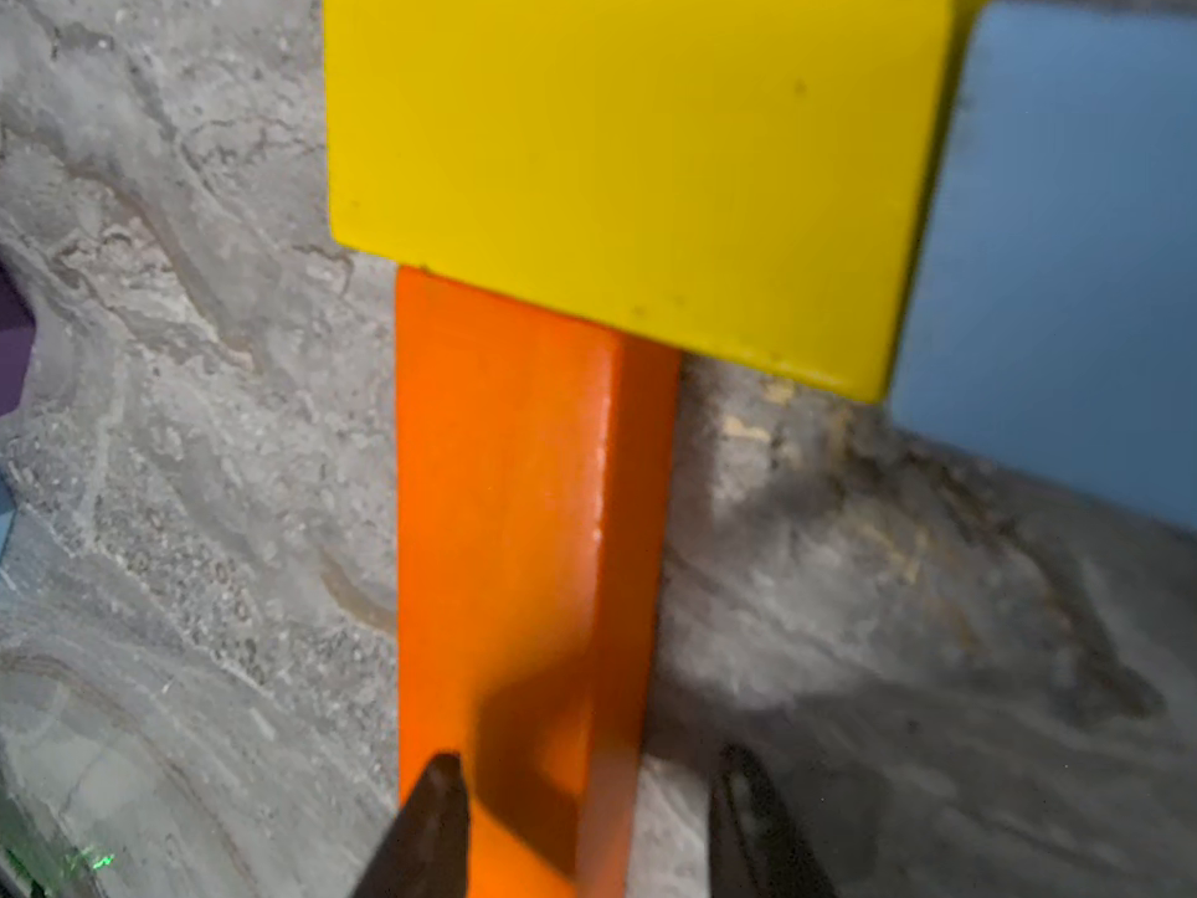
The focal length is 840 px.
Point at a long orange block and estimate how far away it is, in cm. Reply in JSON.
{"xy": [528, 527], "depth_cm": 8.7}
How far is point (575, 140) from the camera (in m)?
0.071
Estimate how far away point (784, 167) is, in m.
0.061
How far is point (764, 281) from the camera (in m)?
0.064
